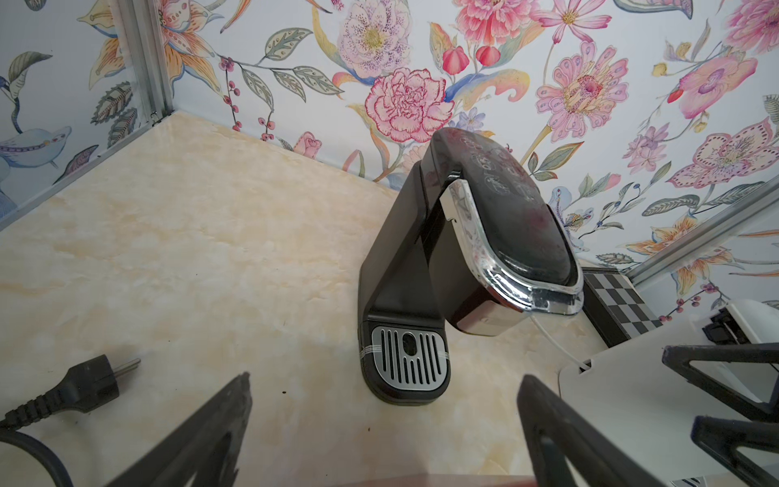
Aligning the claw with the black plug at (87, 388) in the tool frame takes 0.236 m to the left and 0.109 m down.
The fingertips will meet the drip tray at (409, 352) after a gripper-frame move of 0.030 m to the right, 0.188 m down and 0.183 m forward.
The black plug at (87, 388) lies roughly 0.272 m from the fingertips.
